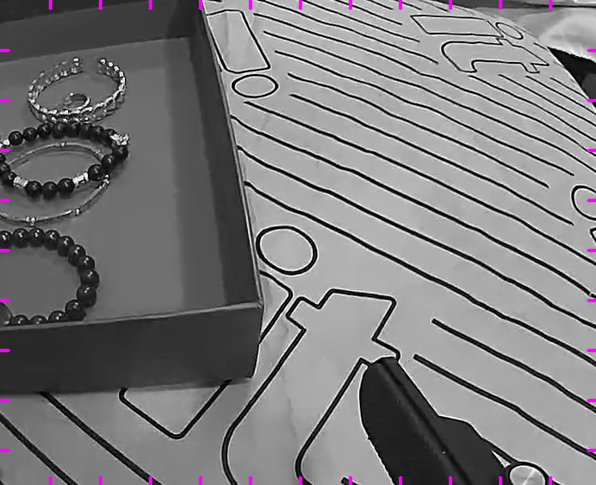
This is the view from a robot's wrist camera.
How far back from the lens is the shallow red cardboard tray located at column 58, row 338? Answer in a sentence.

From the look of it, the shallow red cardboard tray located at column 58, row 338 is 14.1 cm from the camera.

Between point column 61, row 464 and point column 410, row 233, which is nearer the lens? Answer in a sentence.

Measured from the camera, the closer of point column 410, row 233 and point column 61, row 464 is point column 61, row 464.

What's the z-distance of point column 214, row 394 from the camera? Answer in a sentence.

Measured from the camera, point column 214, row 394 is 18.3 cm away.

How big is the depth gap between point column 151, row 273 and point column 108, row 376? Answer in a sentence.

The depth gap between point column 108, row 376 and the farther point column 151, row 273 is 4.2 cm.

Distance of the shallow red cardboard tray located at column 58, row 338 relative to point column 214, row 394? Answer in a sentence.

The 3D distance between point column 214, row 394 and the shallow red cardboard tray located at column 58, row 338 comes to 6.3 cm.

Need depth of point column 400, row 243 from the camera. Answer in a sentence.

The camera sees point column 400, row 243 at a depth of 23.3 cm.

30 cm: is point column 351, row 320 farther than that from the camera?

No.

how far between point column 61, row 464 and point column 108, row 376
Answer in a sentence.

The straight-line distance between point column 61, row 464 and point column 108, row 376 is 3.6 cm.

